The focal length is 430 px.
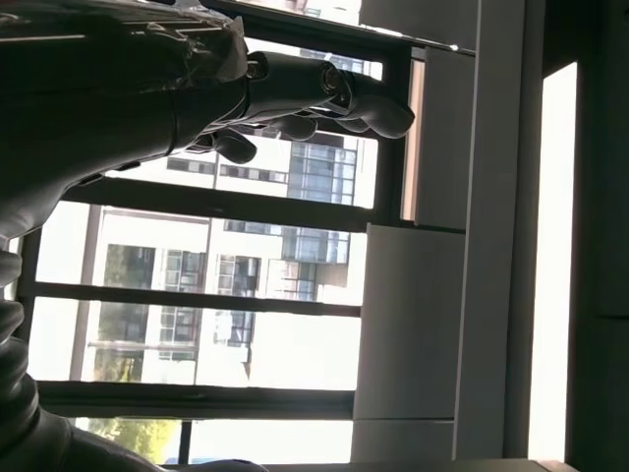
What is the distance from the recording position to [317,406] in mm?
2251

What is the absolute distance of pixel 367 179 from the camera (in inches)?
95.08

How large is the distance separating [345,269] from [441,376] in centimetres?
75.0

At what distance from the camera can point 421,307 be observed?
2.255 meters

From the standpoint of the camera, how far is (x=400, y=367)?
2216 mm

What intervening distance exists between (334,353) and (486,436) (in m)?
0.875

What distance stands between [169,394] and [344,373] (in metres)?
0.930

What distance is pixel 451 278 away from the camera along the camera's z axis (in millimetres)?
2292

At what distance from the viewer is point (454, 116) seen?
92.37 inches

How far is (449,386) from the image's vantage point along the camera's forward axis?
2.245m

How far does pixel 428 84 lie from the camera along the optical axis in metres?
2.337

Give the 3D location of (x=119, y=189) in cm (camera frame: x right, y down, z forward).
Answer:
(-102.1, -24.4, 217.1)

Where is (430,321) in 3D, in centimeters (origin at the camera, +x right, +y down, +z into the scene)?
(61.3, 45.0, 225.7)

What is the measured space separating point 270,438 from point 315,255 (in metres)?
1.003

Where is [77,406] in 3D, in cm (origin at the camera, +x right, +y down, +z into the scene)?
(-120.1, 86.3, 209.2)

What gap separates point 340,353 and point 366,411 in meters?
0.322

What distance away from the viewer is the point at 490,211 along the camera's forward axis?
2.252 meters

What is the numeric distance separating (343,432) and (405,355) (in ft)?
1.807
